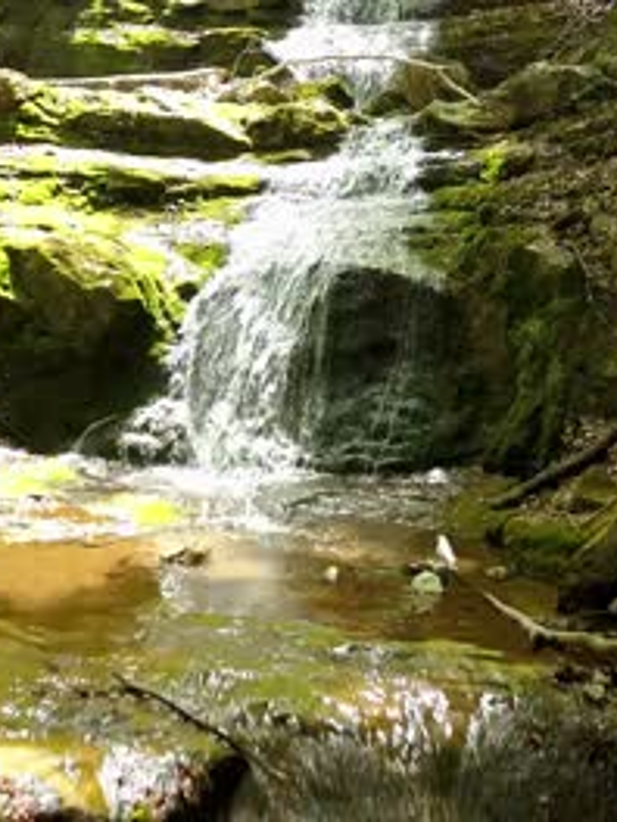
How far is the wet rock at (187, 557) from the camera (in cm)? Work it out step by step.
Edges: (162, 554), (207, 559)
True span ≈ 30.4 cm
Span in pixels = √((207 − 162)² + (559 − 554)²) = 45 px
Focal length ≈ 1040 px
Distance from the camera = focal length × true span / span in pixels = 1040 × 30.4 / 45 = 702.6 cm
